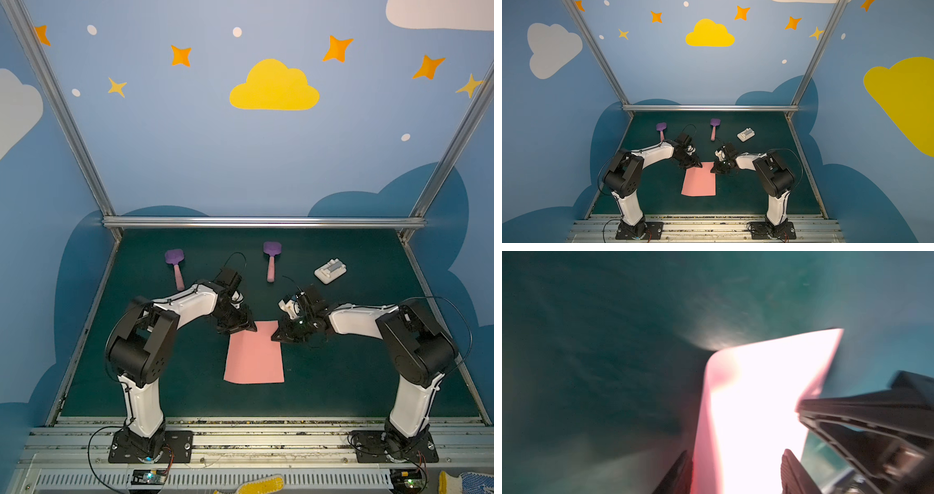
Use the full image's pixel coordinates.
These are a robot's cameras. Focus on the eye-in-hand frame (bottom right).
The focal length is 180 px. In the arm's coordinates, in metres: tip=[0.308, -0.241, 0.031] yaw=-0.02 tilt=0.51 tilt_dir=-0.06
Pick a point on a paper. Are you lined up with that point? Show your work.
Paper: pixel (755, 401)
Where the gripper would land: (717, 425)
Error right in the picture ≈ 0.029 m
Error up in the picture ≈ 0.007 m
Picture right, in the arm's axes = (cos(yaw), sin(yaw)) = (cos(-0.02), sin(-0.02)) = (1.000, -0.020)
Picture up, in the arm's axes = (-sin(yaw), cos(yaw)) = (0.020, 1.000)
Move = error right × picture right + error up × picture up = 0.029 × (1.000, -0.020) + 0.007 × (0.020, 1.000) = (0.029, 0.006) m
Target = tip + move = (0.308, -0.241) + (0.029, 0.006) = (0.337, -0.235) m
Distance to move = √(0.029² + 0.006²) = 0.030 m
Lined up (within 0.02 m)? 0.030 ≥ 0.02, so no
